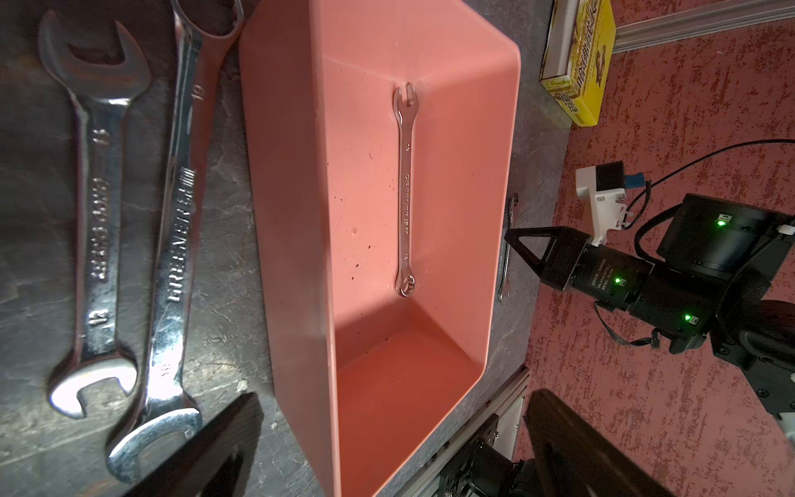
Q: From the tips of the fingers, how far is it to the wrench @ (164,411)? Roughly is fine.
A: About 13 cm.
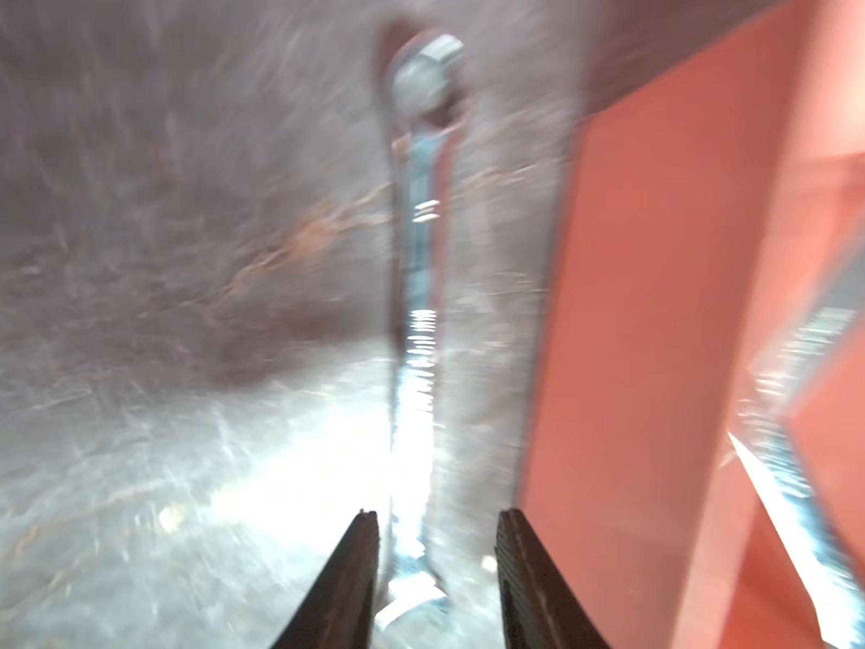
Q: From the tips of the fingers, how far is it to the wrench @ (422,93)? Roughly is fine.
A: About 13 cm.
